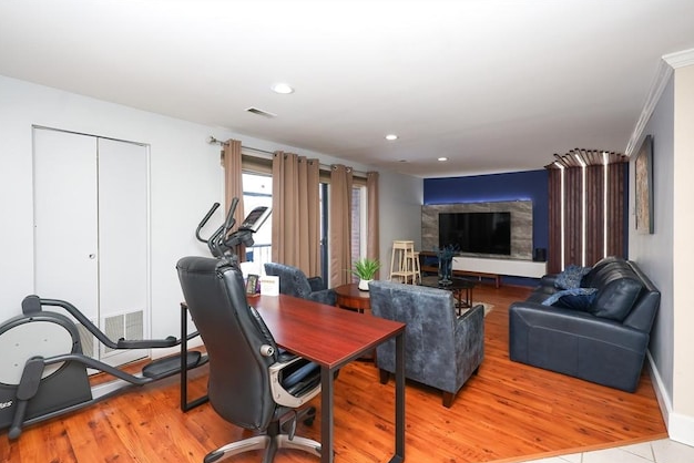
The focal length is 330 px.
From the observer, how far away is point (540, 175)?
6.05 meters

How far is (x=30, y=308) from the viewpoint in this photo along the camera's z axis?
7.07 ft

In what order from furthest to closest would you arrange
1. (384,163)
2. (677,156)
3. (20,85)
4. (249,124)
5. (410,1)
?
(384,163), (249,124), (20,85), (677,156), (410,1)

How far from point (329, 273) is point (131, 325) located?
2567mm

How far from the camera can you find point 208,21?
1616 millimetres

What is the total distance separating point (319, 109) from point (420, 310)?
1.88 metres

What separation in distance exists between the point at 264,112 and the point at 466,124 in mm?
1964

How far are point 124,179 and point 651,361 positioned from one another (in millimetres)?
4711

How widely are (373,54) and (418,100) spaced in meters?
0.84

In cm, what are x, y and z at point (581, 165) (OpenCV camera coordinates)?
(391, -110, 545)

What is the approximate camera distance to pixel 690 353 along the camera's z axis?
189 centimetres

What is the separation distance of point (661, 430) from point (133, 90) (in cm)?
424

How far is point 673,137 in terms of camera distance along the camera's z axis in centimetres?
193

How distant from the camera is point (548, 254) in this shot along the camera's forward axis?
5913mm

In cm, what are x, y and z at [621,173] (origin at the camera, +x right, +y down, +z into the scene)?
(435, -92, 519)

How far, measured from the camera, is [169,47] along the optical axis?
1.85 m

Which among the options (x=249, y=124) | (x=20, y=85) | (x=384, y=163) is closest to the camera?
(x=20, y=85)

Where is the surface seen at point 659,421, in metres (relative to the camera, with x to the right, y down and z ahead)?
(2.00, 1.22, 2.09)

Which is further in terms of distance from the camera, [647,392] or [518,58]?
[647,392]

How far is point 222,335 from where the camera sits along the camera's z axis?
1.43m

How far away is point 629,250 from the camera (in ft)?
16.6

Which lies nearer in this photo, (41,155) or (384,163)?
(41,155)

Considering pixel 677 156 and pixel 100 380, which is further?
pixel 100 380
